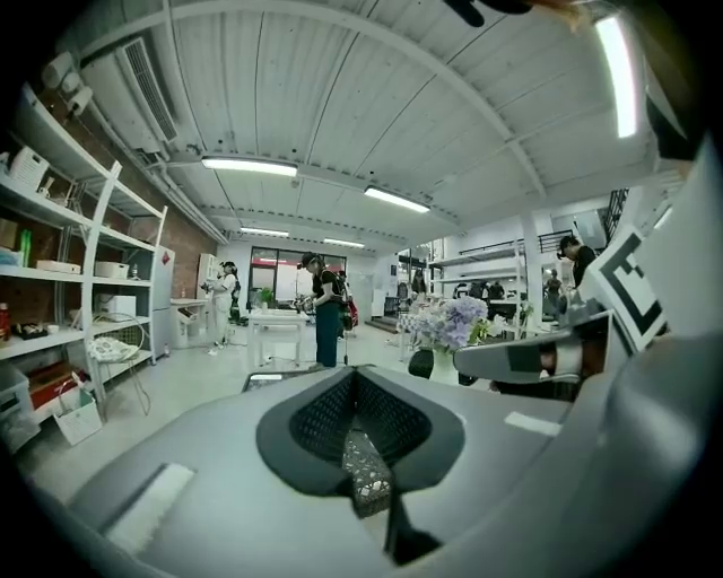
Tell me the distance from the viewpoint to the surface at x=356, y=286. Tell me briefly. Along the camera's viewing axis, the surface at x=356, y=286 is 5.84 m out.
Quick check: how far is the surface at x=323, y=325 from the surface at x=436, y=225? Tell me briefly. Measured in 3D, the distance from the surface at x=323, y=325 to the surface at x=436, y=225 is 3.80 m.
What depth would a depth sensor at the camera report for the surface at x=251, y=381? Tell me briefly. From the viewpoint of this photo, the surface at x=251, y=381 is 0.58 m away.
